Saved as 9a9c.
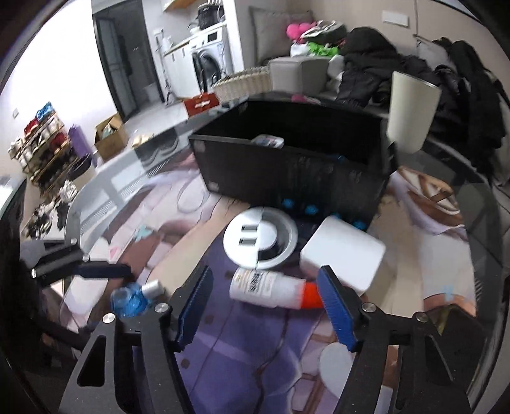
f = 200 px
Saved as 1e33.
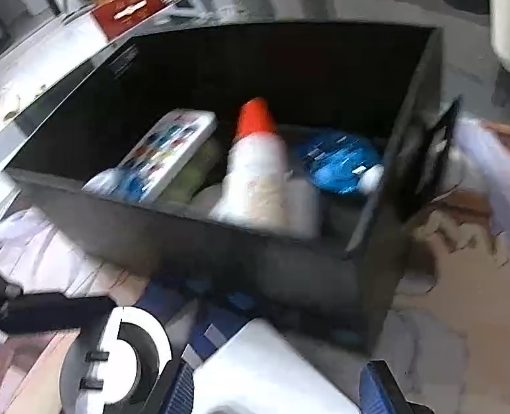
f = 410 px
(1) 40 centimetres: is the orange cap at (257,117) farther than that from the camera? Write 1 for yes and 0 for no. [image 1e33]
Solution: 0
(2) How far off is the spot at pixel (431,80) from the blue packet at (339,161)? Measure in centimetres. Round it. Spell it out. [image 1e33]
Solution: Seven centimetres
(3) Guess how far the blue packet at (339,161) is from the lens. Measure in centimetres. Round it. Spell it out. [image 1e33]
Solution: Nineteen centimetres
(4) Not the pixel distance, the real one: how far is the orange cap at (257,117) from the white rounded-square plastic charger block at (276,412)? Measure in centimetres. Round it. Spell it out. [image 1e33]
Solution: Twelve centimetres
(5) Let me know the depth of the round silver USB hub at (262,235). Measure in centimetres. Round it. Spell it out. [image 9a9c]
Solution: Fifteen centimetres
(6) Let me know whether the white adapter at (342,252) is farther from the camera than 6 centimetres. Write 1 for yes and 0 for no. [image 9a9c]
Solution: 1
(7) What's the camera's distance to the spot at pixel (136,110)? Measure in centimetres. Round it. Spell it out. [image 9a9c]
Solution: Two hundred thirty-eight centimetres
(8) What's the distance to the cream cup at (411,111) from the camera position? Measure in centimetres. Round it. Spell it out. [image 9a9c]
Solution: Nineteen centimetres
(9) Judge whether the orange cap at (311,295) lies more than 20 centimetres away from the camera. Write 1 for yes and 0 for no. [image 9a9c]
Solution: 0
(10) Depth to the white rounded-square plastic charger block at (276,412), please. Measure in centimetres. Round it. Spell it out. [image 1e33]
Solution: Eleven centimetres
